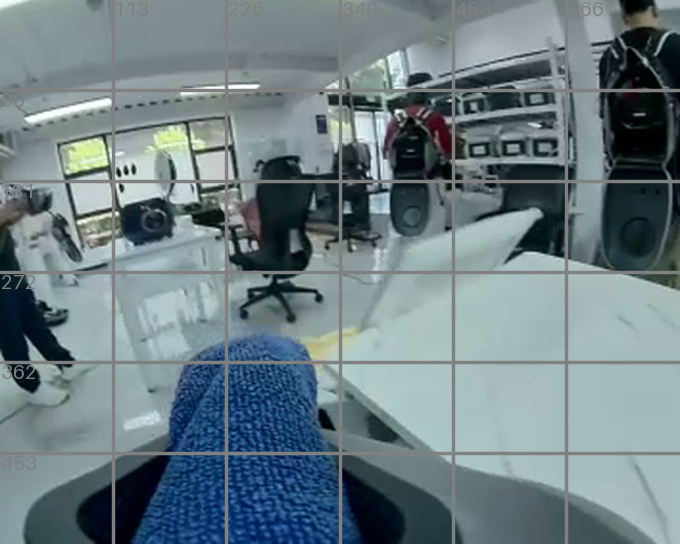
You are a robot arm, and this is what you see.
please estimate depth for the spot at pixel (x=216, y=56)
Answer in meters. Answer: Approx. 3.16 m.
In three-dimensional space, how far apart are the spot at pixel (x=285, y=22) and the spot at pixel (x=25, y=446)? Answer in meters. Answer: Approx. 4.45 m.
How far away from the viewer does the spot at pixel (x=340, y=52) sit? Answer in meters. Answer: Approx. 4.01 m.
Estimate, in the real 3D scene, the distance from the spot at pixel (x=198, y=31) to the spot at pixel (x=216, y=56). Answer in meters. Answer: Approx. 0.73 m.
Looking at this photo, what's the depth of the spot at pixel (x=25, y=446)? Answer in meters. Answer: Approx. 0.72 m.
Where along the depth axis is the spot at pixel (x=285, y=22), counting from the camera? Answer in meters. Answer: Approx. 2.79 m.
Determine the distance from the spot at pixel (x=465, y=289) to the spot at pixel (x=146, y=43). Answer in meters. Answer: Approx. 3.86 m.
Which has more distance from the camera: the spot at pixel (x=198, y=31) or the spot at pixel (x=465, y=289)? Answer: The spot at pixel (x=198, y=31).
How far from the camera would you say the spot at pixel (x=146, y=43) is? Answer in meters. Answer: Approx. 2.29 m.
